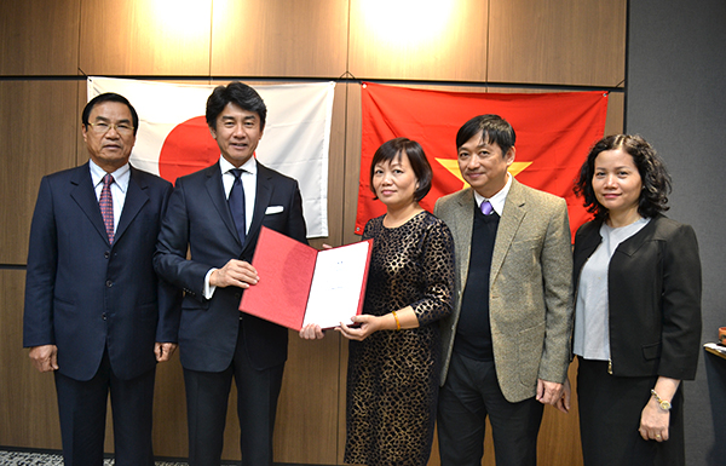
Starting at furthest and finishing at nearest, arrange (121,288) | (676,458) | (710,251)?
(710,251) > (121,288) > (676,458)

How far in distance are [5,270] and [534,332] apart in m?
3.26

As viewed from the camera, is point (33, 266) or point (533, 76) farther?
point (533, 76)

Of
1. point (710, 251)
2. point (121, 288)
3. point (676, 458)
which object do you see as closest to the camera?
point (676, 458)

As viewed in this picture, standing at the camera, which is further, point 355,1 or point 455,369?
point 355,1

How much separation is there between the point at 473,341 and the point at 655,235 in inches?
29.7

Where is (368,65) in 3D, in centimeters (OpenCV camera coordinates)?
(3, -106, 268)

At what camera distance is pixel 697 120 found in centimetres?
265

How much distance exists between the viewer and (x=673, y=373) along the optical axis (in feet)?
4.70

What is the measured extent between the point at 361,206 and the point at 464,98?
93 cm

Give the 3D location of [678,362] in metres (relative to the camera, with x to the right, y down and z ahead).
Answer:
(1.07, 0.44, 1.43)

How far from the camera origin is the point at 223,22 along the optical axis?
8.98 feet

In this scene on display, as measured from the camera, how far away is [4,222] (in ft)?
9.20

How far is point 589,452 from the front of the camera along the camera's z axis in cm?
159

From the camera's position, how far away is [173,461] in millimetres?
2746

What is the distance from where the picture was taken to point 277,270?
64.6 inches

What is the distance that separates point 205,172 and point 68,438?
1.31 metres

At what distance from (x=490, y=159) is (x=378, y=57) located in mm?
1407

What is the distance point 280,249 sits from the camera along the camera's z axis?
1.66 meters

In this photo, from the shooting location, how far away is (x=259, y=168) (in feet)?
6.17

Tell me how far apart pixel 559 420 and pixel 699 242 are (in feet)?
4.68

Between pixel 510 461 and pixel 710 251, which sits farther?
pixel 710 251

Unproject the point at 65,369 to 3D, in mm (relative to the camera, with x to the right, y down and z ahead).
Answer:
(-1279, 589, 1817)
